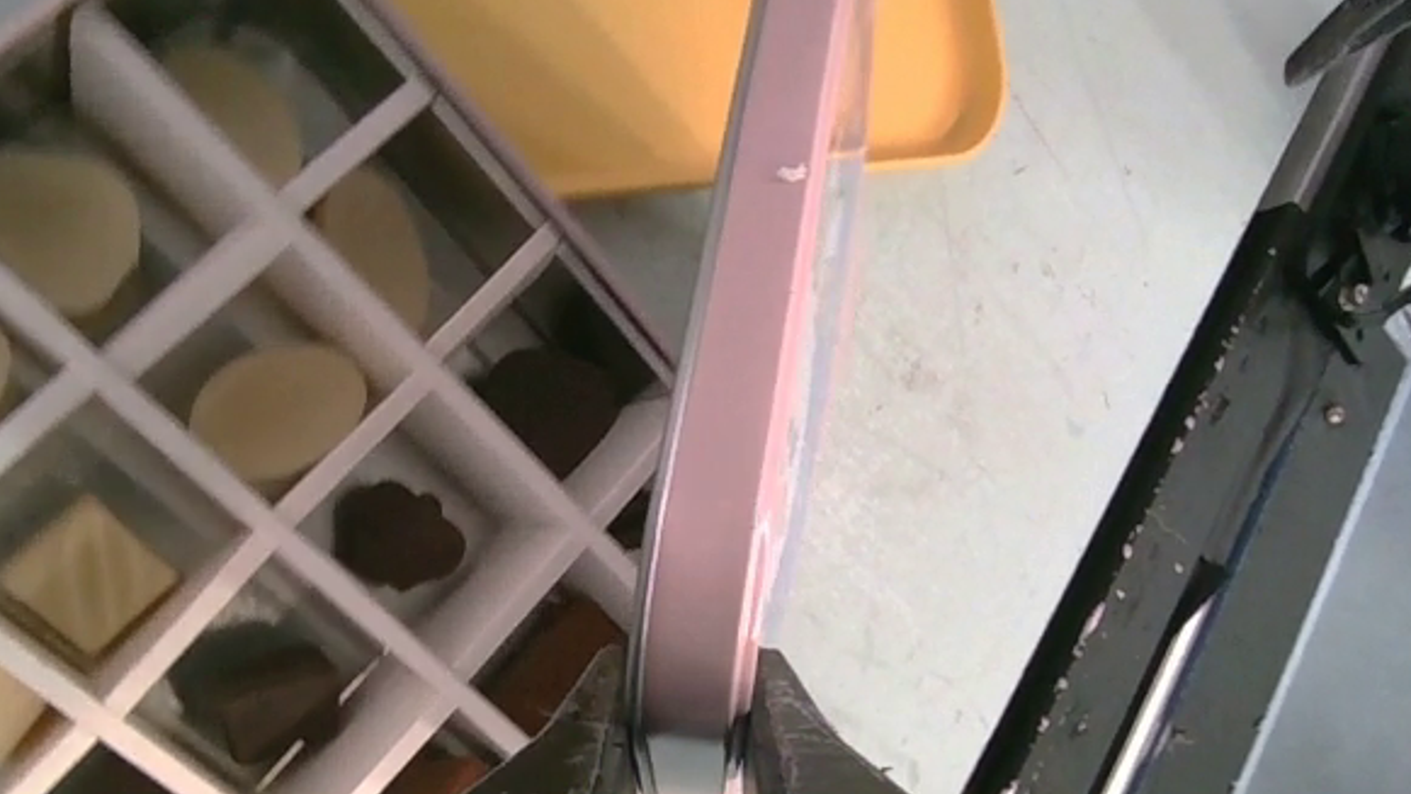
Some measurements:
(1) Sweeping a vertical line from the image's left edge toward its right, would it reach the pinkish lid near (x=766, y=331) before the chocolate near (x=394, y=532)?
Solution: no
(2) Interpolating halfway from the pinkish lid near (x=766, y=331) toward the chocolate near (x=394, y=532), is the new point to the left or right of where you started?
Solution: left
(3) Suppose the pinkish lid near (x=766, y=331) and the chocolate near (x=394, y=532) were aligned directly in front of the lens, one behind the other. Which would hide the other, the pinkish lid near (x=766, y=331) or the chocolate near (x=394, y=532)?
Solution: the pinkish lid
